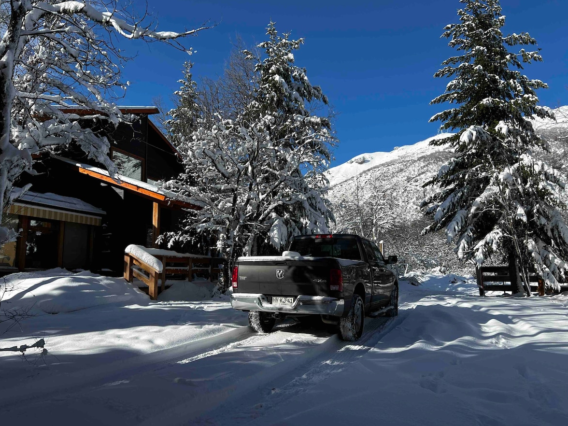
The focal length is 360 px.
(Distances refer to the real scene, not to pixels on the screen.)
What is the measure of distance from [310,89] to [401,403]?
18.7 metres

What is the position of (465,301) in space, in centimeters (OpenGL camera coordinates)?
(559, -272, -1122)

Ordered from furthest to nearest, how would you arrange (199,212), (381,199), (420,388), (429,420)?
(381,199) → (199,212) → (420,388) → (429,420)

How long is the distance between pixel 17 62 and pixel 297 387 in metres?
5.81

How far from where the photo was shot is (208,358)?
5.08m

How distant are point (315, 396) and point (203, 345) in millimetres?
2749

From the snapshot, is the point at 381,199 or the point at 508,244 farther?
the point at 381,199

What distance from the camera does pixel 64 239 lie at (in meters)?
15.0

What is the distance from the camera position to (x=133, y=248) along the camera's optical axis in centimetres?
1104

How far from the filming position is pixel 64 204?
14.3m

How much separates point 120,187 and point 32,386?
12915mm

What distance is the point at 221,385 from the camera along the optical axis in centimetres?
393

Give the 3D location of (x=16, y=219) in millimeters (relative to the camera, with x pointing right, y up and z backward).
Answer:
(-9882, -220, -13346)

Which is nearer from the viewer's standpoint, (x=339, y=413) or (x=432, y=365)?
(x=339, y=413)

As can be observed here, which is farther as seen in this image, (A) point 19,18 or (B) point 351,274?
(B) point 351,274

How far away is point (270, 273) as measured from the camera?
6.31 m

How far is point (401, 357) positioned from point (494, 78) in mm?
16623

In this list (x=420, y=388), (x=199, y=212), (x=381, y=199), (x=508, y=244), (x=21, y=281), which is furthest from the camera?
(x=381, y=199)

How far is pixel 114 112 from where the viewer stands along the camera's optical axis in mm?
7321

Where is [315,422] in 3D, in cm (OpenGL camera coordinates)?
(26, -176, -306)

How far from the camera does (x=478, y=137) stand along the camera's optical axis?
16.2 metres

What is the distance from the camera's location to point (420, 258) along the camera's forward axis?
3640 cm

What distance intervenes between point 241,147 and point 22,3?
788 centimetres
